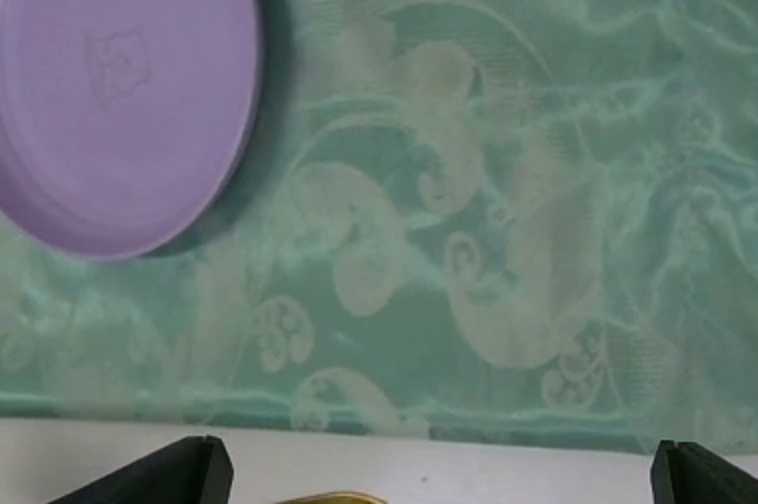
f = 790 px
Give me the side offset to the purple plate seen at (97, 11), measured from the fingertips.
Options: 0.181 m left | 0.181 m right

0.181 m left

whats the distance gripper tips -> the teal patterned cloth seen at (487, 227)
Options: 0.384 m | 0.207 m | 0.111 m | 0.060 m

0.207 m

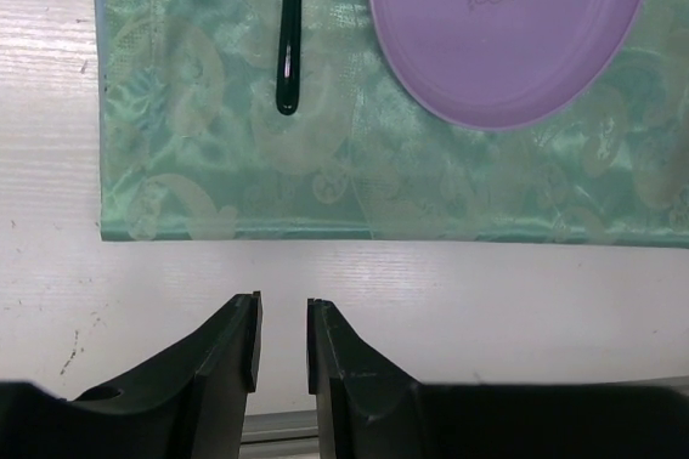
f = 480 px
Give me the side offset to the purple plate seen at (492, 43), measured from the fingertips.
Options: 0.137 m left | 0.137 m right

0.137 m right

whats the distance gripper tips -> the teal patterned cloth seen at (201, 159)
Options: 0.107 m | 0.194 m

0.194 m

